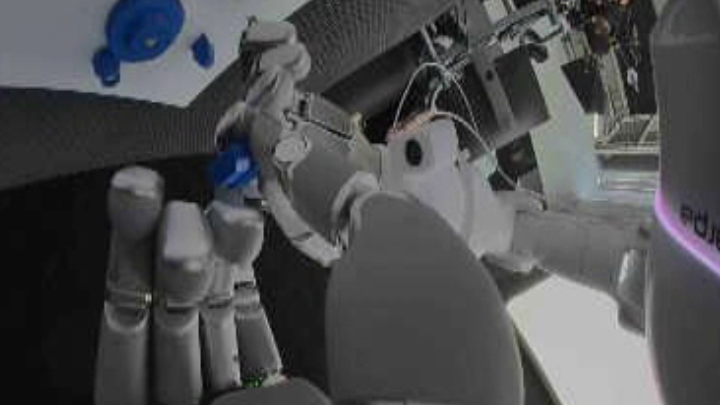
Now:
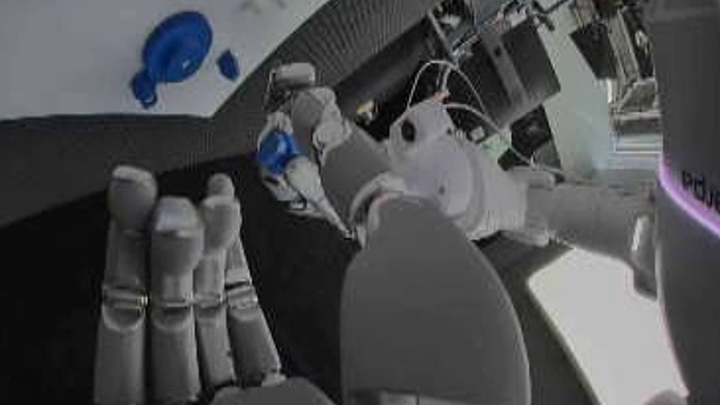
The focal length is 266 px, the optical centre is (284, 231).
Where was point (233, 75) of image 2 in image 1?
[206, 62]
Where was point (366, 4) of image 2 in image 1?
[357, 7]
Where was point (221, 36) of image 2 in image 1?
[194, 16]
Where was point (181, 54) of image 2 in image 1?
[148, 30]
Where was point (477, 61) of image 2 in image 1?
[468, 83]
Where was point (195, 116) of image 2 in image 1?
[164, 104]
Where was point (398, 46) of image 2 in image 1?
[389, 60]
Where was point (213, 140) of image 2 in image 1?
[185, 133]
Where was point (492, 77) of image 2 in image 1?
[482, 101]
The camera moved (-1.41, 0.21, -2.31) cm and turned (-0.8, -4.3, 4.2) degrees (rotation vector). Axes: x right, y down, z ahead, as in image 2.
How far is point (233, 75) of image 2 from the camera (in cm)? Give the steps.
Match in image 1: (206, 62)
Lens distortion: too large to triangulate
Depth by eye ~ 25.6 cm
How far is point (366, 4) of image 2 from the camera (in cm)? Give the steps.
Match in image 1: (357, 7)
Lens distortion: too large to triangulate
Depth by eye ~ 33.5 cm
